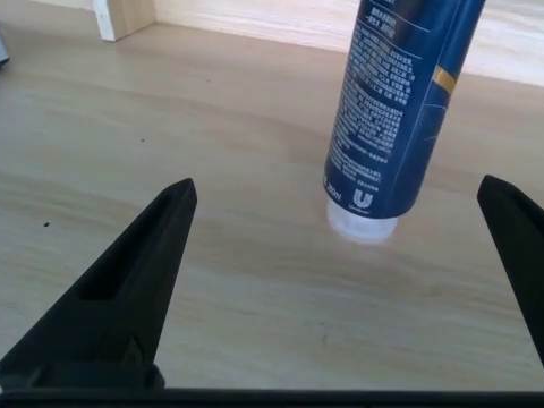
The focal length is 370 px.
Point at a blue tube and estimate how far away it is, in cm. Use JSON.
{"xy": [411, 33], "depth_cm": 14.5}
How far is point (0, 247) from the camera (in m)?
0.21
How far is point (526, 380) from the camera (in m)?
0.18
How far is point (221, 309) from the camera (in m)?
0.19
